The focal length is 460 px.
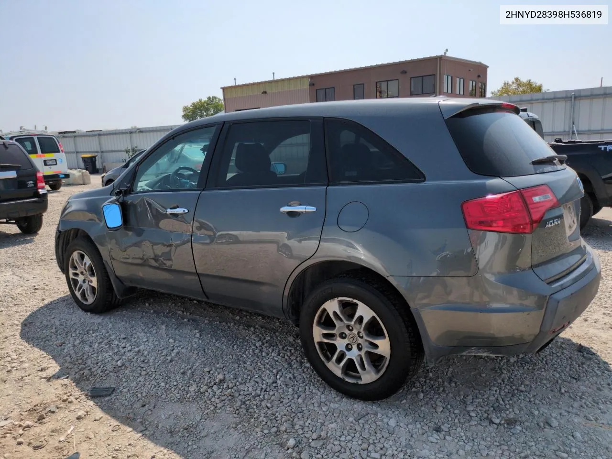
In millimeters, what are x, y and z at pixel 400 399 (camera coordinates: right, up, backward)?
(590, -1066, -2895)

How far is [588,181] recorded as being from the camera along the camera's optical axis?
687 centimetres

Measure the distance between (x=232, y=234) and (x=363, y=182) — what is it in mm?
1049

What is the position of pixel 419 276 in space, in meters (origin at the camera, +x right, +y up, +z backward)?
(0.61, -0.25, -2.48)

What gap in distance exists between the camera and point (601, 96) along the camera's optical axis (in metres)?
17.9

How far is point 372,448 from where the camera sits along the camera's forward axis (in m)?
2.47

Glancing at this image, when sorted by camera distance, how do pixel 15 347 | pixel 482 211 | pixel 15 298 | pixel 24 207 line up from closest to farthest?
pixel 482 211 < pixel 15 347 < pixel 15 298 < pixel 24 207

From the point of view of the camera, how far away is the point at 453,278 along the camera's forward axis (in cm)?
241

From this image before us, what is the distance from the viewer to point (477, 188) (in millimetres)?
2363

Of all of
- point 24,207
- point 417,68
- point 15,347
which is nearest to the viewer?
point 15,347

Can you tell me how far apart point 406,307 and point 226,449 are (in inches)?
49.8

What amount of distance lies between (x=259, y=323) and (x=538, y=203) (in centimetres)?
251

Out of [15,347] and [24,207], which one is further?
[24,207]

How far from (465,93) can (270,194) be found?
127 feet

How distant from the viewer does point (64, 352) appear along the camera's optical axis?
3.75 metres

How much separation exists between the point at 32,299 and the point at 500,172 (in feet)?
16.2

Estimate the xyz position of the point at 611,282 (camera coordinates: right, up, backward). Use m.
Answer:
(3.15, -0.55, -4.78)

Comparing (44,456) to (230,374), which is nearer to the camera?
(44,456)

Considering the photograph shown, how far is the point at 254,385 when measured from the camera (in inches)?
123

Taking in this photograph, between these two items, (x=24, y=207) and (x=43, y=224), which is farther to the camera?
(x=43, y=224)

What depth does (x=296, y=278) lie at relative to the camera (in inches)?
119

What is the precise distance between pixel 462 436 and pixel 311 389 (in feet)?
3.17

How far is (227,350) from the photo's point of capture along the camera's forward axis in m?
3.62
